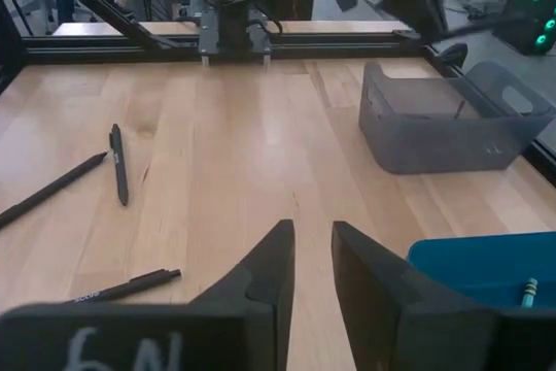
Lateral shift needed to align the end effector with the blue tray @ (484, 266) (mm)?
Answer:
158 mm to the right
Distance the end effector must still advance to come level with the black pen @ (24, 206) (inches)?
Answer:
8.2 in
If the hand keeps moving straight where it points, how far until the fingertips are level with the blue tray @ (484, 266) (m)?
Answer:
0.142 m
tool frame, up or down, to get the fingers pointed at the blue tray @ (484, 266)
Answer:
down
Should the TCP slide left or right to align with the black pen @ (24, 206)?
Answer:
left
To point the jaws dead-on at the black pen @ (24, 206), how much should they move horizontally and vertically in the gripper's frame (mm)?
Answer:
274 mm to the left; 83 mm down
